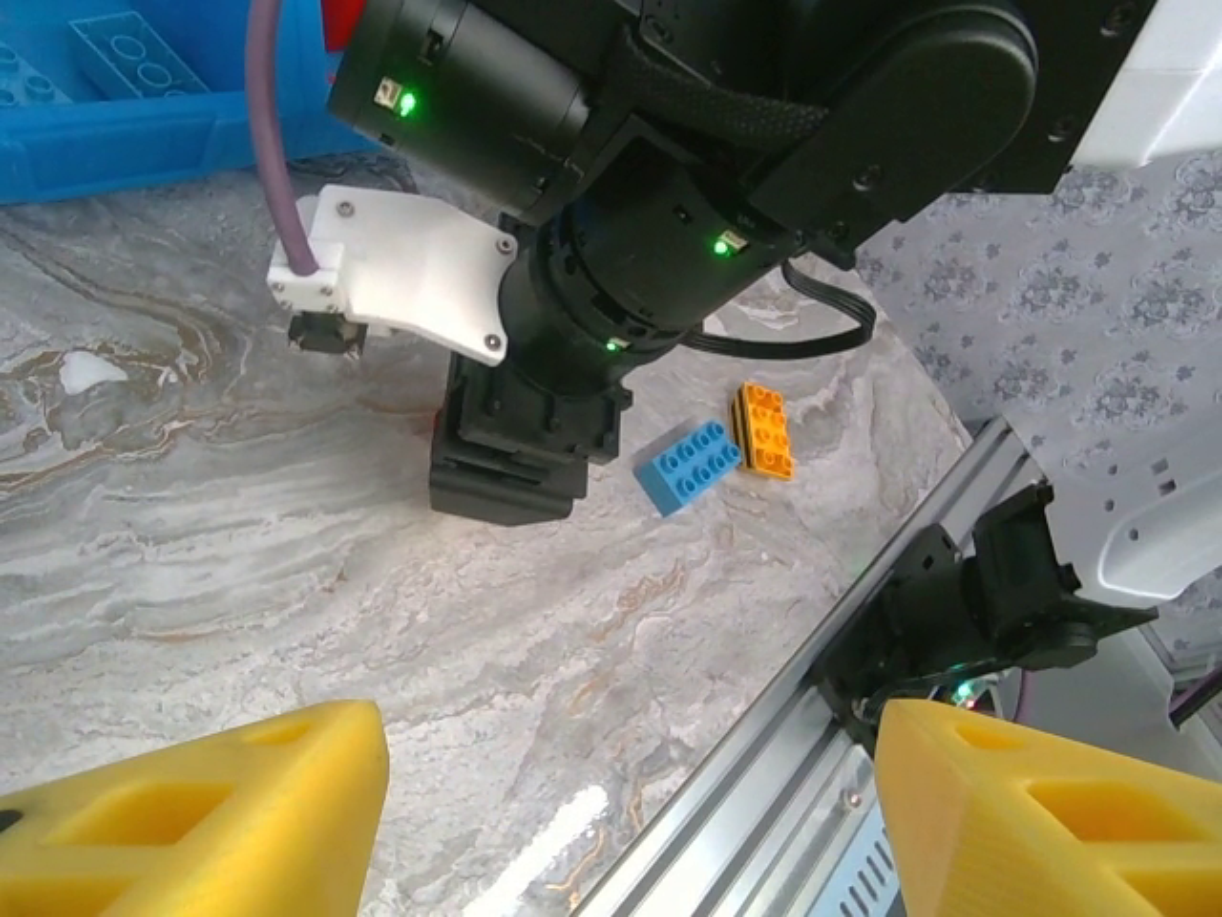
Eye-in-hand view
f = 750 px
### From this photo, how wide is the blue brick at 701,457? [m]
0.030m

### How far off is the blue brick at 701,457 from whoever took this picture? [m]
Close to 0.438m.

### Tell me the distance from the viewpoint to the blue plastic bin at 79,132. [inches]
Around 10.9in.

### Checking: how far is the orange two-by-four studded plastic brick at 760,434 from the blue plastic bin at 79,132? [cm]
36.6cm or so.

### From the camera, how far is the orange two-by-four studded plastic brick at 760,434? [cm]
It's about 47.3cm away.

